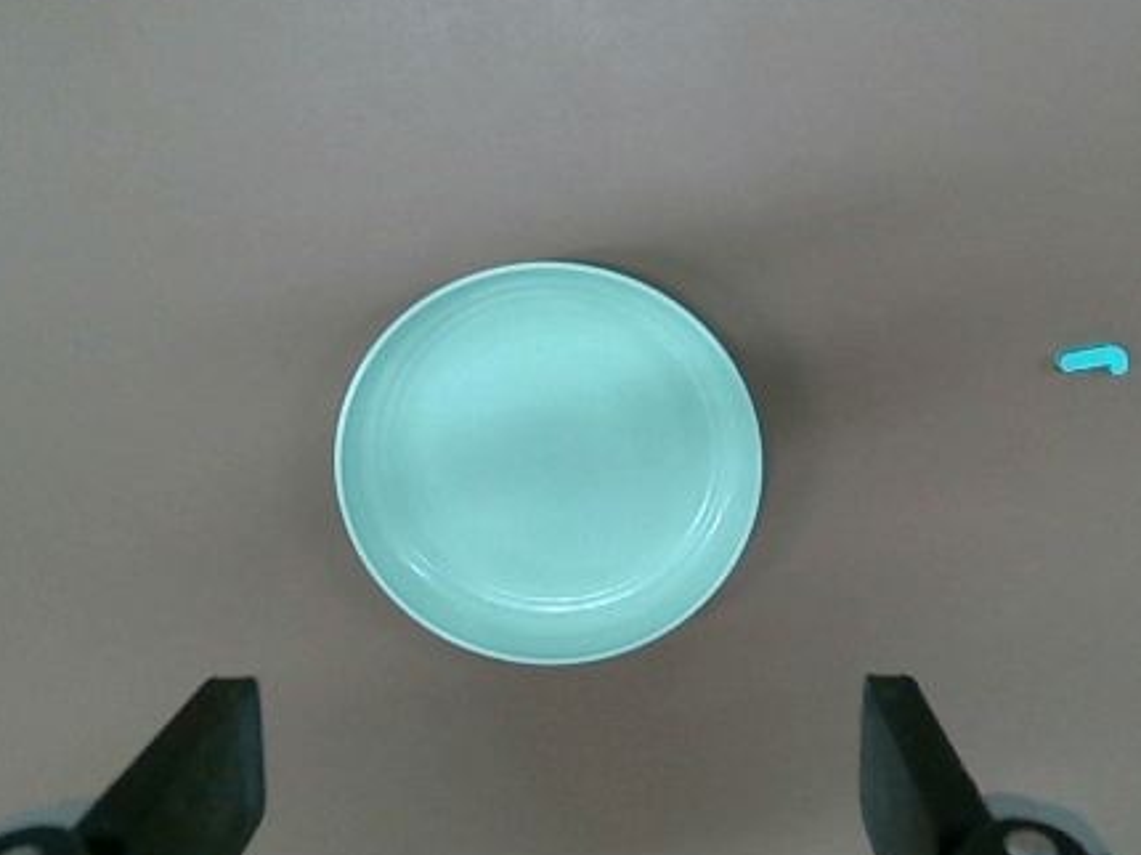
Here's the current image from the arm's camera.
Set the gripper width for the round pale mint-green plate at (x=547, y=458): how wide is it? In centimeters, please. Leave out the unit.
19.9
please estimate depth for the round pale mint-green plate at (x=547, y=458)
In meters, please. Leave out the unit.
0.499
